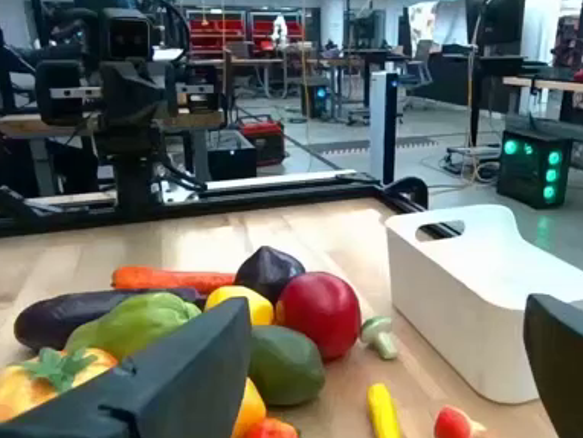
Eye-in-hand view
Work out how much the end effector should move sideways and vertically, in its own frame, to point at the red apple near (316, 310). left by 2.9 centimeters and down by 13.0 centimeters
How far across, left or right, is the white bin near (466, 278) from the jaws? right by 7.6 centimeters
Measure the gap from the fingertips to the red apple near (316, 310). 27.2 centimeters
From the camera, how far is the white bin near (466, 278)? 34.9 centimeters
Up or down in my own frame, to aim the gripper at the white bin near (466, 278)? down
